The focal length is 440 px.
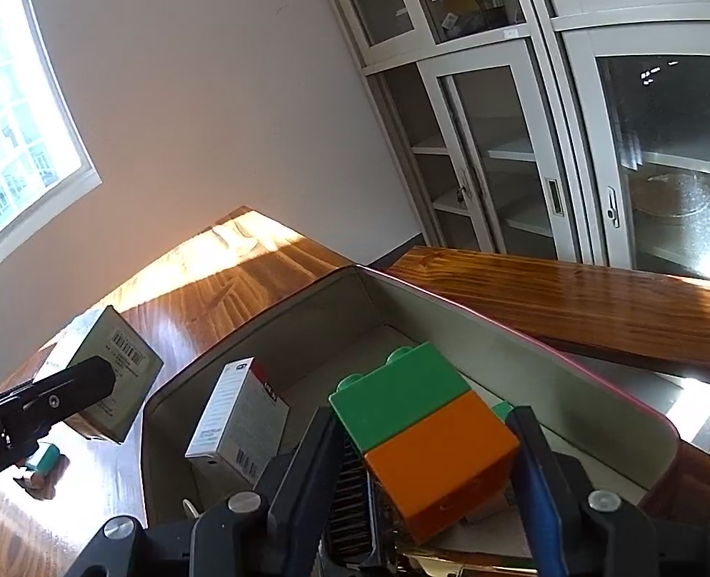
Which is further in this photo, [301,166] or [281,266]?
[301,166]

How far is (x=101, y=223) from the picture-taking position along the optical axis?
4.126ft

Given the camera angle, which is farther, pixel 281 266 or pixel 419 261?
pixel 419 261

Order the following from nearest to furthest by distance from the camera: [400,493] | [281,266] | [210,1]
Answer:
[400,493] → [281,266] → [210,1]

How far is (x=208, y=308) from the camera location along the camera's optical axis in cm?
50.7

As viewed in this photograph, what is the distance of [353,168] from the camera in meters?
1.553

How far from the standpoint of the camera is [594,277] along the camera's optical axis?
752 mm

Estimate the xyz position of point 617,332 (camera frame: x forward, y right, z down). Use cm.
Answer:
(61.4, 41.8, 6.9)

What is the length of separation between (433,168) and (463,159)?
0.342m

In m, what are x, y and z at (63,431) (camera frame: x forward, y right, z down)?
(0.416, -0.351, 0.159)

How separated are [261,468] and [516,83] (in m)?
0.979

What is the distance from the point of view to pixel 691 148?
0.629 metres

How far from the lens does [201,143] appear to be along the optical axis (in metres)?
1.325

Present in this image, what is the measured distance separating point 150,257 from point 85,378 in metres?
1.333

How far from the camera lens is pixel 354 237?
162.8 centimetres

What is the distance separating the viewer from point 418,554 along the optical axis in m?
0.145

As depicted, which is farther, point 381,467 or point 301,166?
point 301,166

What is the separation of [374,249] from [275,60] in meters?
0.794

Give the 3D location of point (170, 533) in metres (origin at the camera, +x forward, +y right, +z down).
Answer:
(0.074, -0.039, 0.048)

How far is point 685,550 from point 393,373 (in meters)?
0.080

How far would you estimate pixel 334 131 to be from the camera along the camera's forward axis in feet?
4.879

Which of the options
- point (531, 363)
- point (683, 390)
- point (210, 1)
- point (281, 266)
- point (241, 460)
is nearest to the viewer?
point (531, 363)

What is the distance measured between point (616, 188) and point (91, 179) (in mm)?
1495
